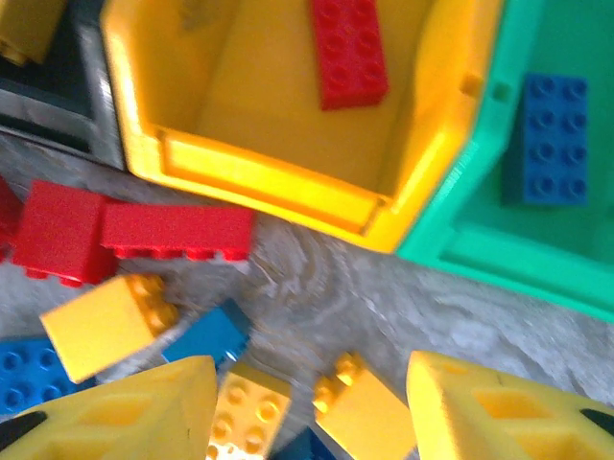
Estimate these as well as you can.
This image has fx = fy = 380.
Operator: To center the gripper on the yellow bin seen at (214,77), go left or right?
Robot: left
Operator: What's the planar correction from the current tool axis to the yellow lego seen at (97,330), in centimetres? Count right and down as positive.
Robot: -9.1, 3.4
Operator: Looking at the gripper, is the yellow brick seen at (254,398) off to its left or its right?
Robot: left
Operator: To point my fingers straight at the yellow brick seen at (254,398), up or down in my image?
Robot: down
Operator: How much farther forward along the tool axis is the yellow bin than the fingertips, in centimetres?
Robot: 13.8
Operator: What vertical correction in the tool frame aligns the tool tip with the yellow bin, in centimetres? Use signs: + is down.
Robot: -6.1
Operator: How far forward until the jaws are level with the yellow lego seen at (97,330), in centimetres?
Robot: 5.6
